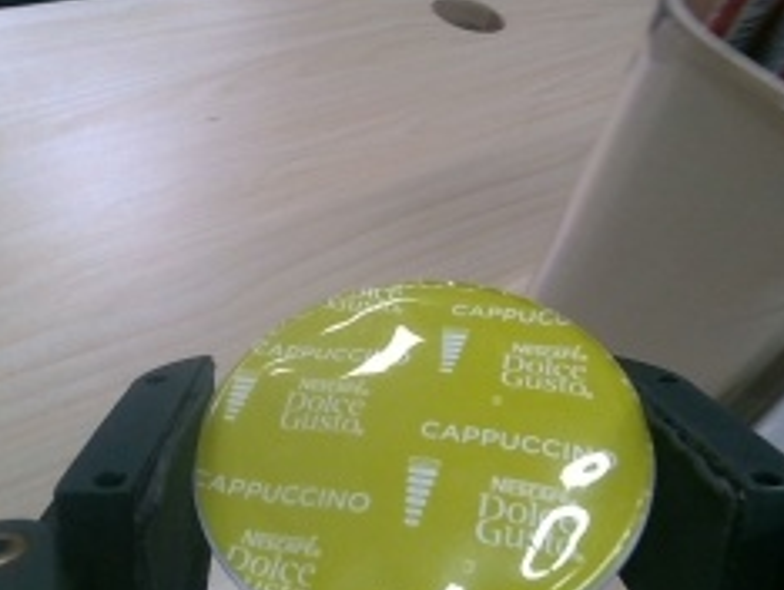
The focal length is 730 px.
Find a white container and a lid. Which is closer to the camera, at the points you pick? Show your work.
White container: at (742, 206), depth ~ 15.4 cm
Lid: at (423, 477), depth ~ 7.6 cm
Depths: 7.6 < 15.4
Answer: lid
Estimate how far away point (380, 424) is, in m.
0.08
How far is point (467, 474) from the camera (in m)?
0.08
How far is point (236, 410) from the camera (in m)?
0.08
